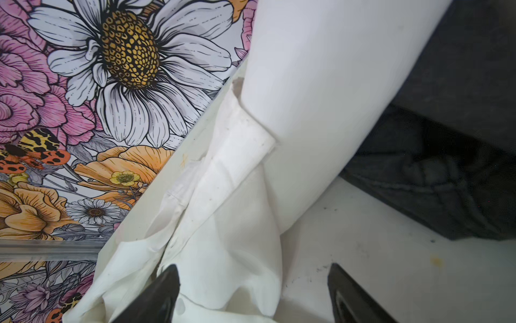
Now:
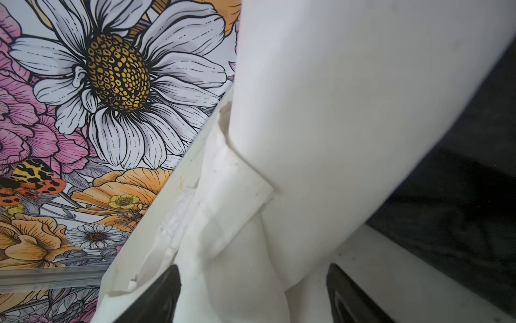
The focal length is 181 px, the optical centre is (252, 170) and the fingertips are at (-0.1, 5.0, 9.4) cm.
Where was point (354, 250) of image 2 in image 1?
[336, 203]
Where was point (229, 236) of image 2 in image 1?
[236, 183]
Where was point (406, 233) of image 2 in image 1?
[371, 176]
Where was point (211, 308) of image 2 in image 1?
[220, 244]
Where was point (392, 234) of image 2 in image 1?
[363, 179]
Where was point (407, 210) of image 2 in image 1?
[374, 160]
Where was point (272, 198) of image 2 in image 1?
[274, 148]
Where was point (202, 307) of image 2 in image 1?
[212, 243]
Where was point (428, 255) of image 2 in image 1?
[387, 191]
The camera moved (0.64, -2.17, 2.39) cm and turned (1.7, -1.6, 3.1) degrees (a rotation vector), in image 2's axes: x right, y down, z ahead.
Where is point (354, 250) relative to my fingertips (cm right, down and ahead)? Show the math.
In image 1: (336, 203)
Lens distortion: small
With the camera's turn undone = (336, 203) rotated by (-1.7, 1.6, -3.1) degrees = (345, 204)
Disparity in y = 204 − 250 = -46 px
Pixels from centre = 204 − 170 = 34 px
Depth = (focal length × move down − pixels from centre × move ahead) / disparity = (181 × (-2.17) − 34 × 2.39) / (-46) = (-392.77 − 81.26) / (-46) = -474.03 / (-46) = 10.3 cm
Right of the camera ≈ 5.8 cm
Down from the camera ≈ 4.2 cm
From the fingertips = (right, down, depth) − fingertips = (5.8, 4.2, 10.3) − (-0.1, 5.0, 9.4) = (5.9, -0.8, 0.9) cm
Between the fingers? no
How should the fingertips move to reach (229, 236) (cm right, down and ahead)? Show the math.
In image 1: (236, 183)
Lens distortion: small, but non-square pixels can throw off triangulation
Depth ≈ 9.7 cm
Right of the camera ≈ -1.3 cm
Down from the camera ≈ 3.3 cm
From the fingertips = (right, down, depth) − fingertips = (-1.3, 3.3, 9.7) − (-0.1, 5.0, 9.4) = (-1.2, -1.7, 0.3) cm
Between the fingers? maybe
